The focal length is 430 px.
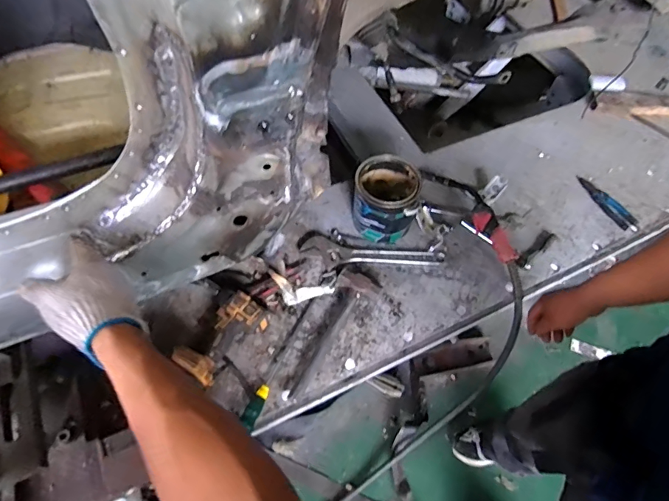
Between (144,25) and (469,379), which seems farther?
(469,379)

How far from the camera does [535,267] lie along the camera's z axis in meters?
1.066

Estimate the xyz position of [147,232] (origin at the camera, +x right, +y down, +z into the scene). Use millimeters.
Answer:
(-227, -22, 549)

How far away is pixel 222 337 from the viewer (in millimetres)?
936

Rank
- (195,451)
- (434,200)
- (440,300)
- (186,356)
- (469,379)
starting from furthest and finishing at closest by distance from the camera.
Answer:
(469,379) → (434,200) → (440,300) → (186,356) → (195,451)

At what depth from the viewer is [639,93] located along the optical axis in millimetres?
1456

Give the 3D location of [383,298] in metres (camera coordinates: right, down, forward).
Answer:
(0.121, 0.116, 1.025)

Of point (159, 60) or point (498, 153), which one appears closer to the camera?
point (159, 60)

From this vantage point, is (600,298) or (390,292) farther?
(390,292)

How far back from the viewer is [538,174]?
1.276 m

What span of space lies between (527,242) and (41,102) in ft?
3.708

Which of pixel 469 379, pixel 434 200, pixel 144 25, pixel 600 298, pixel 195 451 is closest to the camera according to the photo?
pixel 195 451

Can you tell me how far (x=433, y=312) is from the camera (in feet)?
3.317

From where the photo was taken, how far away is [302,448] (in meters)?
1.337

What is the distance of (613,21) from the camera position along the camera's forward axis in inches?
40.88

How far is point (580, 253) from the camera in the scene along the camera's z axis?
1.123 metres

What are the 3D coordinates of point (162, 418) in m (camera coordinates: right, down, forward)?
(-0.144, 0.143, 0.378)

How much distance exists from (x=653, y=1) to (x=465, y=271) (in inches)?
30.11

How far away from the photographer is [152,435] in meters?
0.377

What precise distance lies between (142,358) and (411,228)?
2.763 feet

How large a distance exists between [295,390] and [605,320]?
1.352 meters

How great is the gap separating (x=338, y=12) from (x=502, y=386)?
4.746 ft

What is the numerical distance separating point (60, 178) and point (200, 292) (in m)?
0.421
